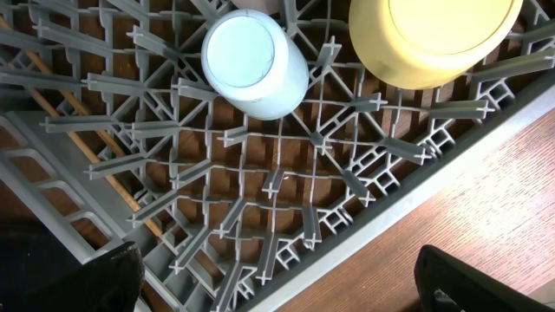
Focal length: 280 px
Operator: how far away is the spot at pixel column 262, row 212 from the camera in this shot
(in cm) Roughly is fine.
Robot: 32
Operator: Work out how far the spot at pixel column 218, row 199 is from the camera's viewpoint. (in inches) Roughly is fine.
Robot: 12
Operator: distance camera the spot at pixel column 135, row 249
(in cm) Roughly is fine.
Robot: 9
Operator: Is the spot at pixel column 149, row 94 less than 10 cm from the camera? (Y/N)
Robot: N
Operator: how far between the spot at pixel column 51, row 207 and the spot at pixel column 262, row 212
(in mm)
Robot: 197
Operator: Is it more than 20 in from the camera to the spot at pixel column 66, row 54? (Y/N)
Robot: N
